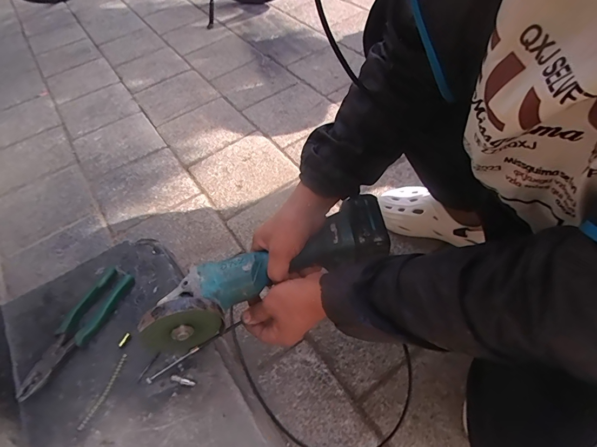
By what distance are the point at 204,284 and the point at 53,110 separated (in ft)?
3.915

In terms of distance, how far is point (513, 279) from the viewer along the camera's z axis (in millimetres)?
261

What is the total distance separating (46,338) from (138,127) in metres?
0.789

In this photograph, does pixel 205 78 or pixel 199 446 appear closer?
pixel 199 446

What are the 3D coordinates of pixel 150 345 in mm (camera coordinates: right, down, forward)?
(-215, 177, 511)

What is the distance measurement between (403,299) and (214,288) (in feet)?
0.804

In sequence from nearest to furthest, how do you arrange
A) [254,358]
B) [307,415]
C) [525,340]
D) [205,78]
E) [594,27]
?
[594,27], [525,340], [307,415], [254,358], [205,78]

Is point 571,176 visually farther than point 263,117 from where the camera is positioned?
No

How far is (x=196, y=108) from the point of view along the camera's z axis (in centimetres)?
119.2

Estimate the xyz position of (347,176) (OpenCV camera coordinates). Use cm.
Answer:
(6.4, -6.2, 46.4)

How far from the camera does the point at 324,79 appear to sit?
1.197 metres

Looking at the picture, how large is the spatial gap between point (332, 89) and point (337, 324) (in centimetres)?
95.1

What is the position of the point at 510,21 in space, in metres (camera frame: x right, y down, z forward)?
(0.135, -0.128, 0.224)

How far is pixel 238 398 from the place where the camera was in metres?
0.460

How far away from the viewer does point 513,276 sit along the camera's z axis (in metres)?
0.262

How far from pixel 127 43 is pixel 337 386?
1636 millimetres

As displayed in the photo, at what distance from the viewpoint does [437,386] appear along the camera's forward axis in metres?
0.605

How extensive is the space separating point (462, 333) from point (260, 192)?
0.699m

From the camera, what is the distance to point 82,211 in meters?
0.941

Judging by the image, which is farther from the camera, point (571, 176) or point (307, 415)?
point (307, 415)

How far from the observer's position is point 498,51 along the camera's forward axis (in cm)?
23.4

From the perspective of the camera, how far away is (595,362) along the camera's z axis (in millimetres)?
216

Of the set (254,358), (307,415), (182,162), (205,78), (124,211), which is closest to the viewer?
(307,415)
